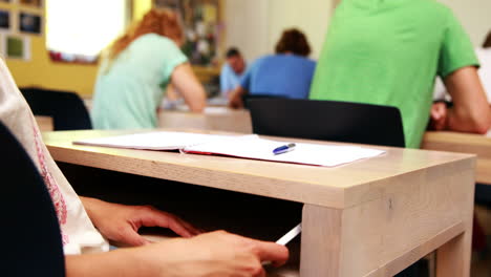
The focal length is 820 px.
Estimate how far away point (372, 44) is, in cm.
278.7
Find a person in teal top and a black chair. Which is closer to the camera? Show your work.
Person in teal top: pixel (144, 75), depth ≈ 388.9 cm
Black chair: pixel (327, 120), depth ≈ 242.6 cm
Comparison: 242.6 < 388.9
Closer: black chair
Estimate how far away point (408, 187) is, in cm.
161.1
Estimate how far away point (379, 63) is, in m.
2.773
